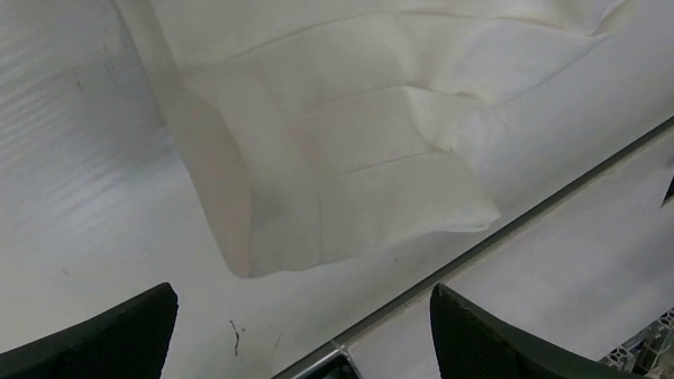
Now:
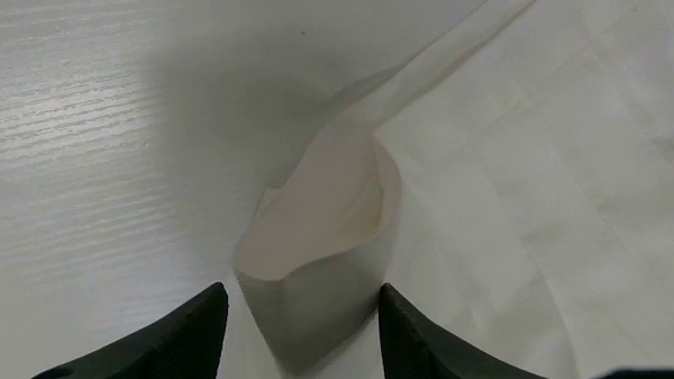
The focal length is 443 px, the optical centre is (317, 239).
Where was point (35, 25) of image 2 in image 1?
out of view
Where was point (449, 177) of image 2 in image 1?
out of view
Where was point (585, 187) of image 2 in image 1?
out of view
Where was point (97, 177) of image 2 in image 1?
out of view
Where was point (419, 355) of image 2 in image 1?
on the gripper
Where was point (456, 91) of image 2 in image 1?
out of view
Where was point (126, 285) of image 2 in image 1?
out of view
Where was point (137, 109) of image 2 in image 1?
out of view
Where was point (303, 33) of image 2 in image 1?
out of view
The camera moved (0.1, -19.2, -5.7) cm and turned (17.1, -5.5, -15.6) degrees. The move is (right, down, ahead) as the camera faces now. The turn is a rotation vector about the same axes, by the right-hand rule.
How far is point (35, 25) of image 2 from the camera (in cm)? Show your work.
Same point in image 1: out of view, so can't triangulate
Depth by eye ~ 15.4 cm
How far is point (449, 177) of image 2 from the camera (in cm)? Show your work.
Same point in image 1: out of view, so can't triangulate
Depth by eye ~ 21.4 cm
